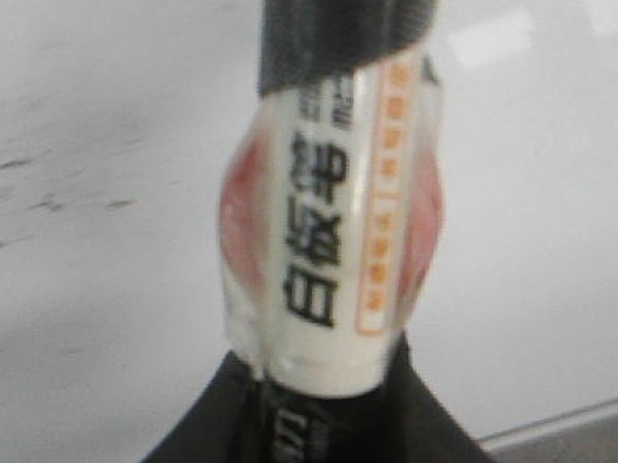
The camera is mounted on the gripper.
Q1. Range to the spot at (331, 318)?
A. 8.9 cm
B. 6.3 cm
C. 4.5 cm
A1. A

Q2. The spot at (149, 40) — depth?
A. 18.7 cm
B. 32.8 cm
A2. A

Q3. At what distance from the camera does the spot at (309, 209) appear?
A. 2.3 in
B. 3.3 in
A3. B

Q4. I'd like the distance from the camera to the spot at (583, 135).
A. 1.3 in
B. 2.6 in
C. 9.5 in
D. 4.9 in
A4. C

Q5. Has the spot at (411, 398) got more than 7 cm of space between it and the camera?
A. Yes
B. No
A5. A

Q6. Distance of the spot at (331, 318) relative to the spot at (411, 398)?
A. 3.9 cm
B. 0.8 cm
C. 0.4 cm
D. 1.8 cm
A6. D

